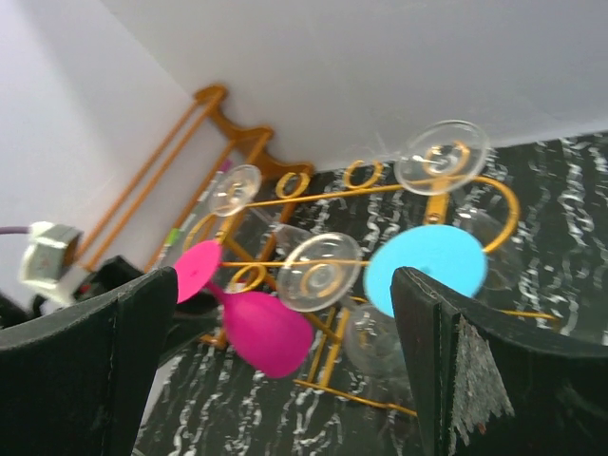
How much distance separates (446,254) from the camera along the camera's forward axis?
235 mm

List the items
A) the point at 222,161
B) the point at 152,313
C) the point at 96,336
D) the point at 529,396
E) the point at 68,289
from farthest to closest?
the point at 222,161, the point at 68,289, the point at 152,313, the point at 96,336, the point at 529,396

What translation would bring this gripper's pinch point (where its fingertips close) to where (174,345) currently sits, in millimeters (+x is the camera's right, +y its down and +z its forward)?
(-120, 95, 215)

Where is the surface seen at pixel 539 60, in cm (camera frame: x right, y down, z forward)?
(36.0, -26.3, 56.7)

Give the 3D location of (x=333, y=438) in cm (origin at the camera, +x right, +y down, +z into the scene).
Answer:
(4.3, 30.3, 54.3)

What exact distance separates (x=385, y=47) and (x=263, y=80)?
0.272m

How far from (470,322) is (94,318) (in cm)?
8.9

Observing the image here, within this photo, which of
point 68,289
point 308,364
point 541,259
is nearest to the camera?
point 68,289

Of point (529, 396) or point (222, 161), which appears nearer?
point (529, 396)

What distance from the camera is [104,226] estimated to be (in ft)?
2.417

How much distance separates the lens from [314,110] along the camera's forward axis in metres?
0.810

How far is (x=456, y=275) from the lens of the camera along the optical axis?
219mm

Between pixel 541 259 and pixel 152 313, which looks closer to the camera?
pixel 152 313

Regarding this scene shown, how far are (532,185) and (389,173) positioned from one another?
27.8 cm

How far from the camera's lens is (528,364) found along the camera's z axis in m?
0.065

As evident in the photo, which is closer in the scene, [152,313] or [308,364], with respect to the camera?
[152,313]

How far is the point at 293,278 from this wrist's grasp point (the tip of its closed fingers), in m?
0.140

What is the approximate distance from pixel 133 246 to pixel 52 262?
48.6 centimetres

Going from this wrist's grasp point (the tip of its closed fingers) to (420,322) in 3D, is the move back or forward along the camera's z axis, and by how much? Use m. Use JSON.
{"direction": "back", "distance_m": 0.031}

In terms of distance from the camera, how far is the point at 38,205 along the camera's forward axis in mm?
661

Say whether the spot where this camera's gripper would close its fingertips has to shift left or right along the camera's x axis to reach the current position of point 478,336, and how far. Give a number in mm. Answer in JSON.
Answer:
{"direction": "right", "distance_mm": 46}

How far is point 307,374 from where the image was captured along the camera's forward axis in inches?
24.63

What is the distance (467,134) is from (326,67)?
504 millimetres

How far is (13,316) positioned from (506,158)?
29.08 inches

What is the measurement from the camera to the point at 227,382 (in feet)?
2.322

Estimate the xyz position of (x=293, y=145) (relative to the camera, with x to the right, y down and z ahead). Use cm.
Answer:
(-2.9, -21.3, 92.9)

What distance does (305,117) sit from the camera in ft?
2.750
